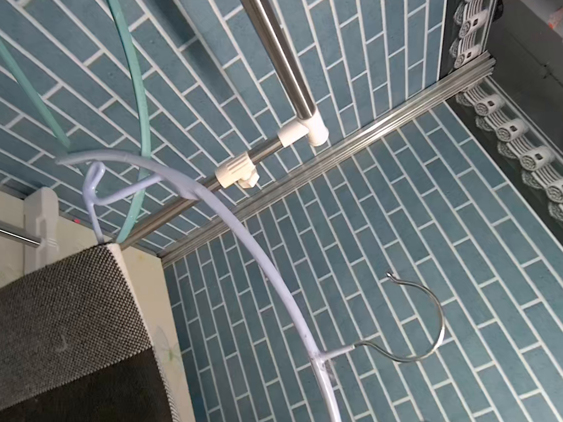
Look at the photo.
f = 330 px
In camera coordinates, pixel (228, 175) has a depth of 17.5 in.
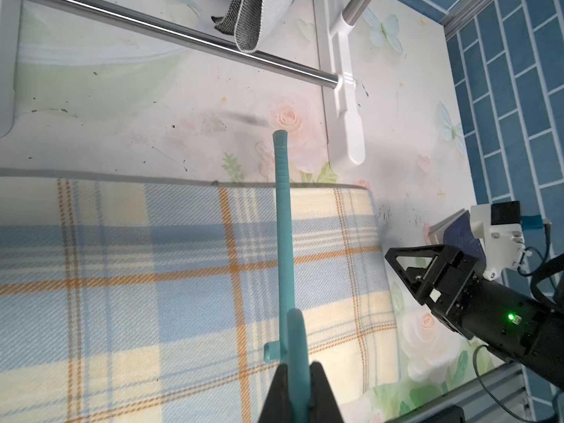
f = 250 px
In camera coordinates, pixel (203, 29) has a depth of 13.2 in.
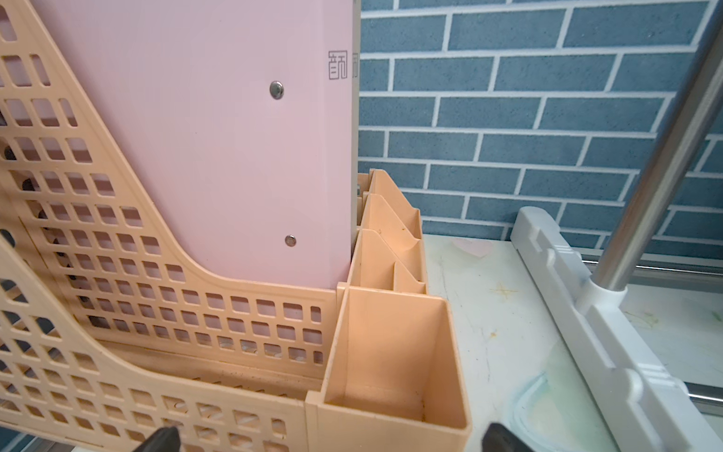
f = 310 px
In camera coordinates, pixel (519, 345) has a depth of 11.7 in.
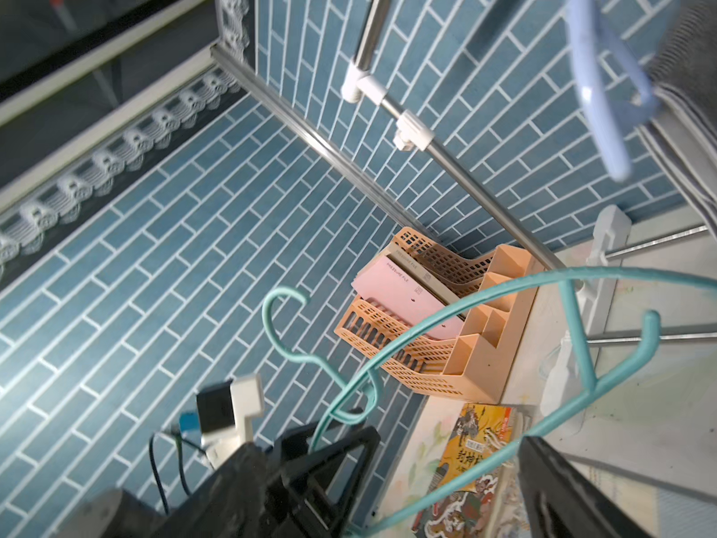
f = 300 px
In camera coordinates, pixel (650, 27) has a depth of 14.2 in.
